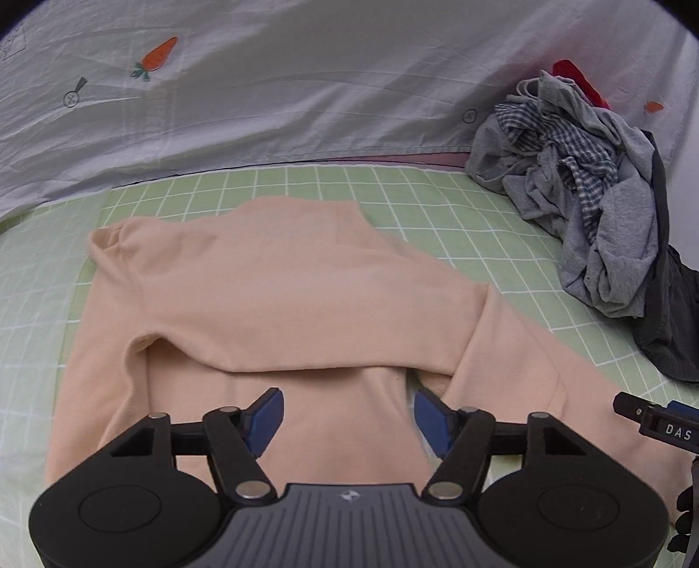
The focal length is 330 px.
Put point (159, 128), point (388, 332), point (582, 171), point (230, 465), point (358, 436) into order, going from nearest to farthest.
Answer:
point (230, 465)
point (358, 436)
point (388, 332)
point (582, 171)
point (159, 128)

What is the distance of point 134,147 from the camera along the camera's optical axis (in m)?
0.329

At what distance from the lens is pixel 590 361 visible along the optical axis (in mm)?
239

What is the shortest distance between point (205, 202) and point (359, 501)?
1.168 feet

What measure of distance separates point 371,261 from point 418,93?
0.288 meters

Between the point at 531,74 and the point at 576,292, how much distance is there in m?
0.331

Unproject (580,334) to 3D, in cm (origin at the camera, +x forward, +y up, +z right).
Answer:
(26.0, -1.6, 22.6)

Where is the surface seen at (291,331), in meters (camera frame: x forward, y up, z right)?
(0.213, -0.008, -0.038)

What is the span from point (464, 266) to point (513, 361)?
0.373 ft

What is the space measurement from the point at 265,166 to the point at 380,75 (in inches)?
7.80

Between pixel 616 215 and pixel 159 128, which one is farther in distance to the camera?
pixel 159 128

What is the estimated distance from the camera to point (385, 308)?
8.89 inches

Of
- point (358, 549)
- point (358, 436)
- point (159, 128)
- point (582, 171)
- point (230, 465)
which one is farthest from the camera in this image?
point (159, 128)

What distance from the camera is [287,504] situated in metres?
0.055

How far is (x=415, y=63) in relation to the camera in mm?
327

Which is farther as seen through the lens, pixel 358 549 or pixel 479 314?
pixel 479 314

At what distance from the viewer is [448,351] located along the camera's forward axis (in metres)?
0.210

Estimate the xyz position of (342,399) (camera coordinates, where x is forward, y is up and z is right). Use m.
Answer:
(0.194, -0.049, -0.004)

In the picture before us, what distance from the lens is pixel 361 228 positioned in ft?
0.965

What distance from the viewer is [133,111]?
29.2cm

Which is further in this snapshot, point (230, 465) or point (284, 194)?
point (284, 194)

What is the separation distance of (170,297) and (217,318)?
5.1cm

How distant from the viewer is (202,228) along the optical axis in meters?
0.284
